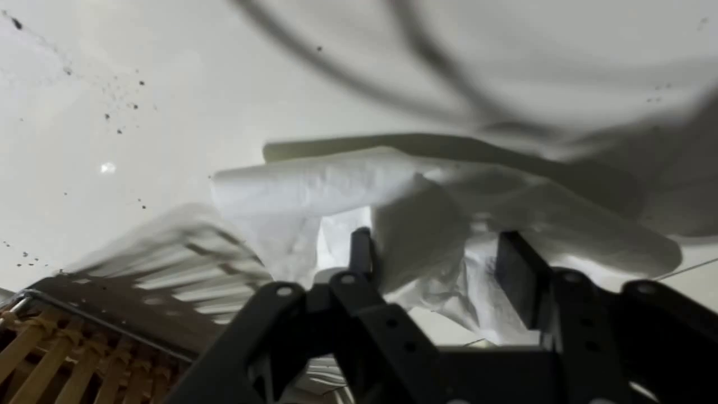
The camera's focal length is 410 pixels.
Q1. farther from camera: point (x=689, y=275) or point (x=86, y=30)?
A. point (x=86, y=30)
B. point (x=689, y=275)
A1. B. point (x=689, y=275)

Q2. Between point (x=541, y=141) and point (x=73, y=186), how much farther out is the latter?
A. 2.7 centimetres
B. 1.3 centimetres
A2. A. 2.7 centimetres

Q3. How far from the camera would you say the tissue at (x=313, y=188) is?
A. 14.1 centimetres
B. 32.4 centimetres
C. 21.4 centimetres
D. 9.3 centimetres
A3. A. 14.1 centimetres

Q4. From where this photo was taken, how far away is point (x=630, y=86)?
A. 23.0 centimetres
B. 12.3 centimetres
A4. B. 12.3 centimetres

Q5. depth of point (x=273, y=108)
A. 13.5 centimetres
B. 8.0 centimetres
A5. A. 13.5 centimetres

